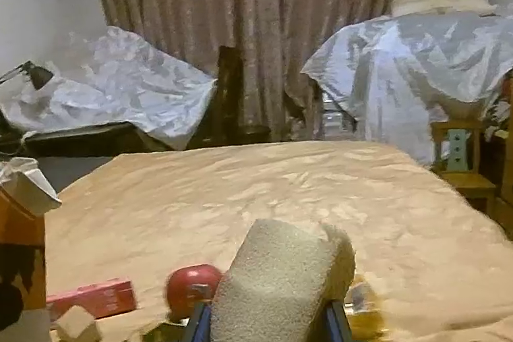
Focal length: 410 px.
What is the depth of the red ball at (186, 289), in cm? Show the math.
True size ≈ 7.4 cm
Edges: (167, 305), (215, 266)
Apparent size = sqrt((215 - 167)^2 + (305 - 266)^2) = 62 px
Distance = focal length * true size / apparent size = 410 * 7.4 / 62 = 48.9 cm
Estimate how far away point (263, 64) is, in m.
2.518
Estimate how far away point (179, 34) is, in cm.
255.0
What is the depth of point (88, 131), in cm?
176.0
